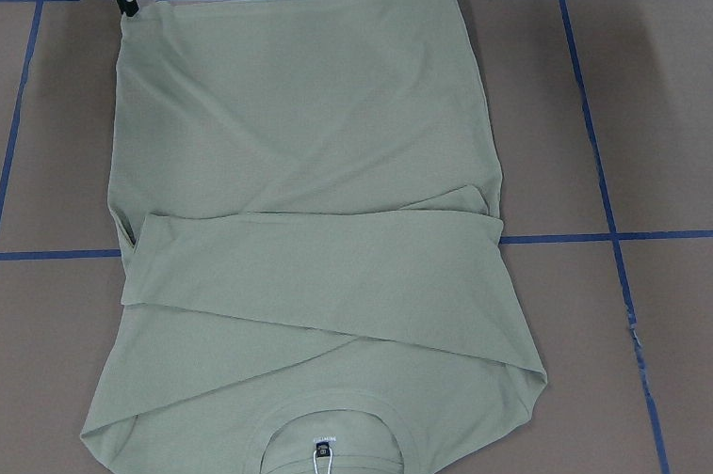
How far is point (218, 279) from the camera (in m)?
0.801
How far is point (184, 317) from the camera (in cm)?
78.5
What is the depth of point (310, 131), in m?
0.897
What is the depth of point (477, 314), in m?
0.801
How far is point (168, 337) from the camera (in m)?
0.775
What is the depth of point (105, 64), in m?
0.929
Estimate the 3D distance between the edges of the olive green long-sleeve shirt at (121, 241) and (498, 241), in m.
0.471
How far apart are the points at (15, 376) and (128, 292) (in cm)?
15.5
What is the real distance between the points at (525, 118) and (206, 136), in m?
0.448
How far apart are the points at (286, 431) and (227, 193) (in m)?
0.303
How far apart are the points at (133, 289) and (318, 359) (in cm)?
23.7
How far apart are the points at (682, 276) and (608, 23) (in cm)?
40.2
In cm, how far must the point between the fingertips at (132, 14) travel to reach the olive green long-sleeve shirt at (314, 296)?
49.3
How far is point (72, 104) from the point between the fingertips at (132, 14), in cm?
16.0
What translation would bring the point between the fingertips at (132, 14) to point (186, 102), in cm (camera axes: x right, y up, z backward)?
9.0, -13.3, 4.0
